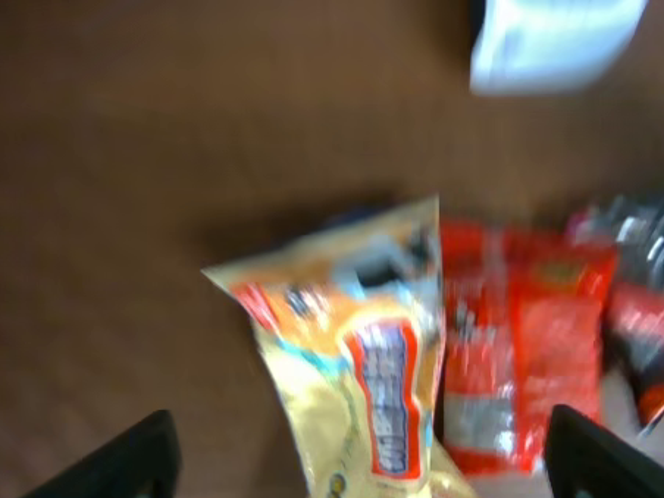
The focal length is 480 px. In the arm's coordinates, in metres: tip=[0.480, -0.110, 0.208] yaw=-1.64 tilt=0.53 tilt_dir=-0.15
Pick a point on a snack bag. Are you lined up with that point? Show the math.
Snack bag: pixel (526, 279)
Spot straight below the gripper: (349, 348)
Error right in the picture ≈ 0.101 m
Error up in the picture ≈ 0.039 m
Picture right, in the arm's axes = (cos(yaw), sin(yaw)) = (cos(-1.64), sin(-1.64)) = (-0.069, -0.998)
Picture up, in the arm's axes = (-sin(yaw), cos(yaw)) = (0.998, -0.069)
Move = error right × picture right + error up × picture up = 0.101 × (-0.069, -0.998) + 0.039 × (0.998, -0.069) = (0.032, -0.103) m
New position = tip + move = (0.480, -0.110) + (0.032, -0.103) = (0.512, -0.213) m
Distance to move = √(0.032² + (-0.103)²) = 0.108 m
Lined up (within 0.02 m)? 0.108 ≥ 0.02, so no
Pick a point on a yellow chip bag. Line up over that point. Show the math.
Yellow chip bag: pixel (340, 294)
Spot straight below the gripper: (349, 348)
Error right in the picture ≈ -0.006 m
Error up in the picture ≈ 0.030 m
Picture right, in the arm's axes = (cos(yaw), sin(yaw)) = (cos(-1.64), sin(-1.64)) = (-0.069, -0.998)
Picture up, in the arm's axes = (-sin(yaw), cos(yaw)) = (0.998, -0.069)
Move = error right × picture right + error up × picture up = -0.006 × (-0.069, -0.998) + 0.030 × (0.998, -0.069) = (0.030, 0.004) m
New position = tip + move = (0.480, -0.110) + (0.030, 0.004) = (0.510, -0.106) m
Distance to move = √(0.030² + 0.004²) = 0.030 m
Already lined up (within 0.02 m)? 0.030 ≥ 0.02, so no
